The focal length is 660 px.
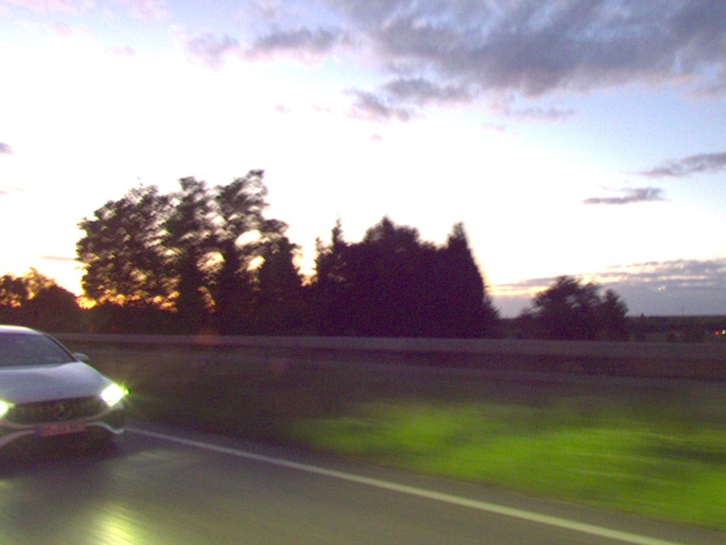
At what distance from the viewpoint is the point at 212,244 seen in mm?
38119

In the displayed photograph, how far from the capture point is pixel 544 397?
23.6ft

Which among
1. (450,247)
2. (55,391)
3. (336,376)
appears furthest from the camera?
(450,247)

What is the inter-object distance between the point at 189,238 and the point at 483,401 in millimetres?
37662

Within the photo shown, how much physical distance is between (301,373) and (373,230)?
91.7 feet

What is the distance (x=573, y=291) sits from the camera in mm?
60517

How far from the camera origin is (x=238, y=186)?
126ft

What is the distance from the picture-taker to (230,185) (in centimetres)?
3917

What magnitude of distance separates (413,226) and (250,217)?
31.5ft

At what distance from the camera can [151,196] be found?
145 feet

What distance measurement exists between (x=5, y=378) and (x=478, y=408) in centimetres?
593

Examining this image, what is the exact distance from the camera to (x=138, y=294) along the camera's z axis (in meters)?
44.8

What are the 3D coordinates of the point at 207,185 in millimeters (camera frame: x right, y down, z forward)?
(-8502, -4635, 37603)

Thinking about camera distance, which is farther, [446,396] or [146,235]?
[146,235]

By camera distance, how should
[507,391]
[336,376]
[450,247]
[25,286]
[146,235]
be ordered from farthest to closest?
[25,286] > [146,235] > [450,247] > [336,376] > [507,391]

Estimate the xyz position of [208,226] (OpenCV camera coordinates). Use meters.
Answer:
(-8.38, -2.39, 36.92)

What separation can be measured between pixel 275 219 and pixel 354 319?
7.12m

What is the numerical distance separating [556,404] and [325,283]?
34953 mm

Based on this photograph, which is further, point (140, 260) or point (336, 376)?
point (140, 260)

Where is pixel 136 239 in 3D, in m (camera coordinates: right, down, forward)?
(-13.94, -1.97, 42.31)

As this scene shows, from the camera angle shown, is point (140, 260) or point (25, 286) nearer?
point (140, 260)

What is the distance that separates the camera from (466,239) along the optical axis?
34.4 metres

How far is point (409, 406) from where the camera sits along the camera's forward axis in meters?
8.05
